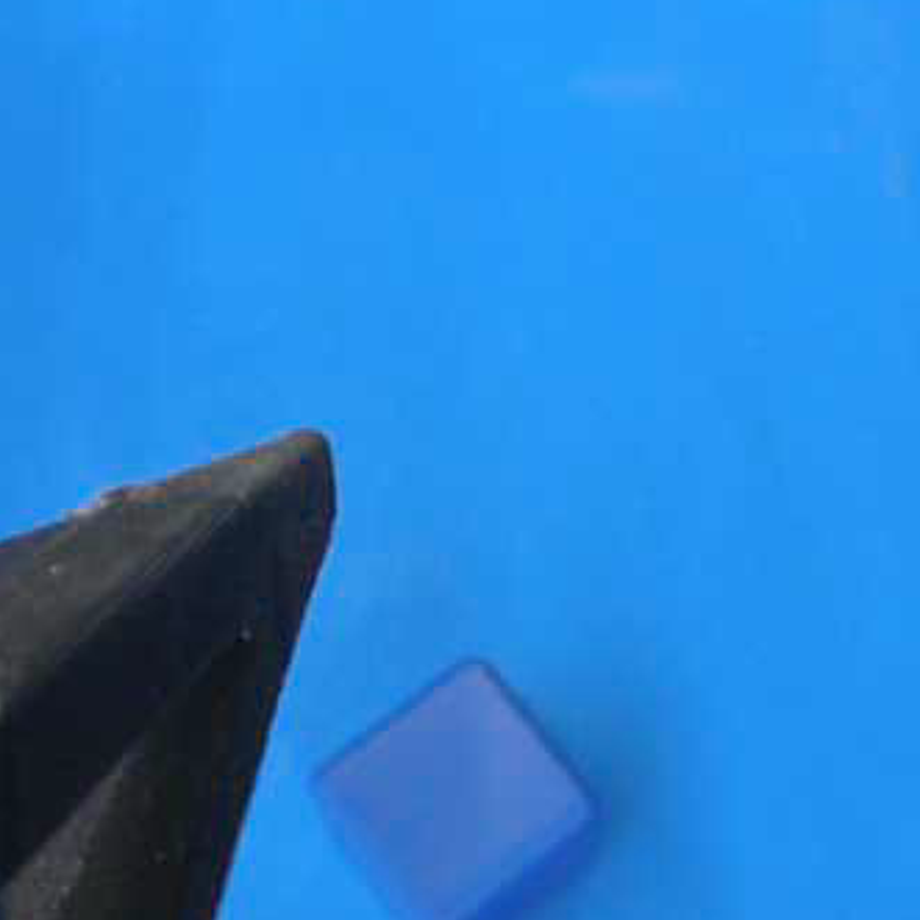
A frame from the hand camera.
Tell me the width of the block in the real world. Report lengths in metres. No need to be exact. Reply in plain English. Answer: In reality, the block is 0.04m wide.
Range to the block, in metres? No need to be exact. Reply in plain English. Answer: The range from the camera to the block is 0.33m.
